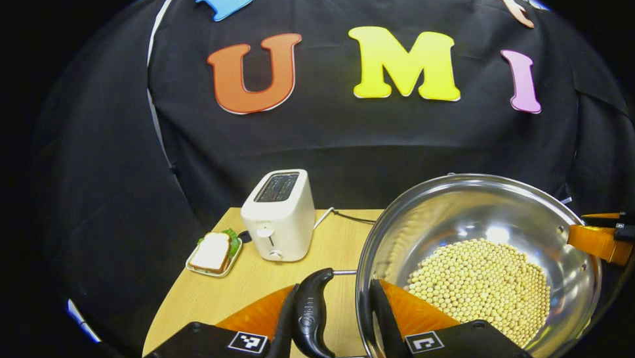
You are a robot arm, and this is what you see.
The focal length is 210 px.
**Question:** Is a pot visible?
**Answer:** Yes.

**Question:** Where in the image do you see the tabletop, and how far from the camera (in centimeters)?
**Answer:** (240, 285), 38.2 centimeters

